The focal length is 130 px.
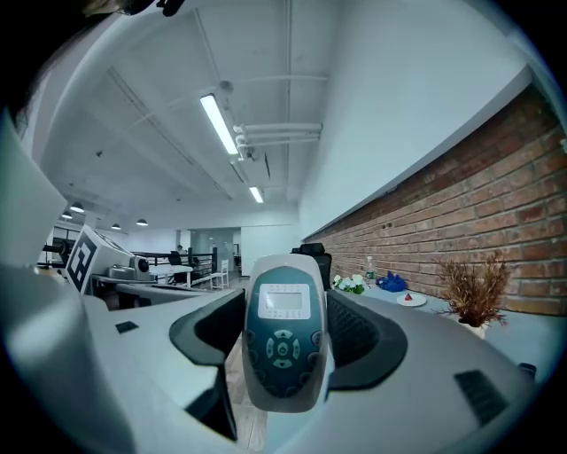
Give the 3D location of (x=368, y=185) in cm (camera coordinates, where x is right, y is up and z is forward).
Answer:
(60.3, 29.5, 86.4)

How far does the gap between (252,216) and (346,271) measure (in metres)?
4.15

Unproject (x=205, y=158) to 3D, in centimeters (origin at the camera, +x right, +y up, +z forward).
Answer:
(-182.0, 154.7, 259.0)

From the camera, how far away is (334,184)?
5.009ft

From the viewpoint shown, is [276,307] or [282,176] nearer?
[276,307]

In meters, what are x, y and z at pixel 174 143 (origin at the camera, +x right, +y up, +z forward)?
(-2.204, 1.637, 1.925)

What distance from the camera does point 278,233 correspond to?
16.403 feet

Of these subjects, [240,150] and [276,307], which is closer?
[276,307]

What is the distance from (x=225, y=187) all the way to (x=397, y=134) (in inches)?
174.60

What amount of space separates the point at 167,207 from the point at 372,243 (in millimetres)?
6500

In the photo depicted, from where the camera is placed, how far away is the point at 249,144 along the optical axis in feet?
6.27

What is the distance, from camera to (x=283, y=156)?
2.81 m

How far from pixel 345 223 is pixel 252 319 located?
5.563 ft

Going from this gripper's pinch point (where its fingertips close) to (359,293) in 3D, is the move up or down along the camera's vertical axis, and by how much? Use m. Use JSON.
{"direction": "down", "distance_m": 0.277}

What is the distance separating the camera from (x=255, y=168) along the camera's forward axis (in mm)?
2717

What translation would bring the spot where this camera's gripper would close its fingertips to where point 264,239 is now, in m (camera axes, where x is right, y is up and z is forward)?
(-0.808, -0.456, 4.874)

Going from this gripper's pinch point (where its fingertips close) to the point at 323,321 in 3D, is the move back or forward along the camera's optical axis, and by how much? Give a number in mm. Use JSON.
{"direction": "back", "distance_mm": 30}

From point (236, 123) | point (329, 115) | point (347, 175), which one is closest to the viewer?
point (347, 175)

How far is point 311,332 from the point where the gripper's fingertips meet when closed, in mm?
44

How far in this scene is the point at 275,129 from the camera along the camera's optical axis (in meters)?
1.69

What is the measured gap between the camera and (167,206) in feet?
14.36

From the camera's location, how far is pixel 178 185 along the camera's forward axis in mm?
3364

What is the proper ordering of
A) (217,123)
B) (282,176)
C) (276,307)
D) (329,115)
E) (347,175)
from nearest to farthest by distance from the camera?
(276,307)
(347,175)
(329,115)
(217,123)
(282,176)

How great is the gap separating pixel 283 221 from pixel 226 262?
2482mm

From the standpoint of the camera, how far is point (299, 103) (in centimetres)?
156.4

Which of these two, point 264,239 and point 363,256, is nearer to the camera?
point 363,256

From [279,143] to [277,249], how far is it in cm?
367.6
